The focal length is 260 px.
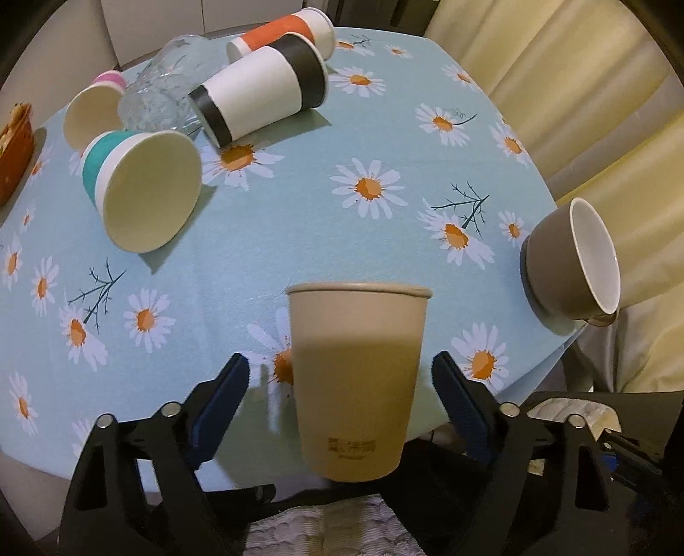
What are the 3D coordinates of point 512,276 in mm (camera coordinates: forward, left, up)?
(193, -145, 8)

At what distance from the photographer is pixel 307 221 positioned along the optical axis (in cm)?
17.1

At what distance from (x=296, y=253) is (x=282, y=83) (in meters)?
0.121

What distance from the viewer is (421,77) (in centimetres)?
24.4

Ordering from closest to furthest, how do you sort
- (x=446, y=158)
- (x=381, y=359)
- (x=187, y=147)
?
(x=381, y=359)
(x=187, y=147)
(x=446, y=158)

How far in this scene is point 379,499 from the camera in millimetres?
345

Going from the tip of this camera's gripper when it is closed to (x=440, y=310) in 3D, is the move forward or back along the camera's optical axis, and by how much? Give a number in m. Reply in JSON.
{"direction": "forward", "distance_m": 0.042}

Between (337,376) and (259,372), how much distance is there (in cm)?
7.0

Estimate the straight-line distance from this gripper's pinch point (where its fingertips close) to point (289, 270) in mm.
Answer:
63

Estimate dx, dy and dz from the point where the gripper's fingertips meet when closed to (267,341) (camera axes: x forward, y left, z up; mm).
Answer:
(18, 44, 2)

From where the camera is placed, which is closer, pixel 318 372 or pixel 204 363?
pixel 318 372

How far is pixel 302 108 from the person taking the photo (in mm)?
174

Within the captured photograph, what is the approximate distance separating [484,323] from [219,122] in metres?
0.236

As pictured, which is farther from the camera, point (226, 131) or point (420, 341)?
point (226, 131)

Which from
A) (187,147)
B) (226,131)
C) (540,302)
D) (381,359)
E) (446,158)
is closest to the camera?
(381,359)

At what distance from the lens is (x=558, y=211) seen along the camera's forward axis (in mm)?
152

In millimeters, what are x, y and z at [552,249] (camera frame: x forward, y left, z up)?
(152, -157, 27)

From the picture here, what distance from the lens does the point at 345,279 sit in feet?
0.546

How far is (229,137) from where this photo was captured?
155 millimetres

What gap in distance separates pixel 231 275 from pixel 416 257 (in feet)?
0.403

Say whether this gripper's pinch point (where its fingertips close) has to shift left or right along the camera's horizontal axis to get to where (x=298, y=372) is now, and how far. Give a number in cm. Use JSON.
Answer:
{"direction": "left", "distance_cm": 1.9}

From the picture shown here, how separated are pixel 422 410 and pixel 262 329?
11.5cm

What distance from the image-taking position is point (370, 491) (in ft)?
1.278

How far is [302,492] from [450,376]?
1.866 ft

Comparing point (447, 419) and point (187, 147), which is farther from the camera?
point (447, 419)

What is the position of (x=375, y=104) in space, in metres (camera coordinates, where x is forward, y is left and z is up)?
(0.213, -0.032, 0.178)

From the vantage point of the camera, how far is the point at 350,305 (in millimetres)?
92
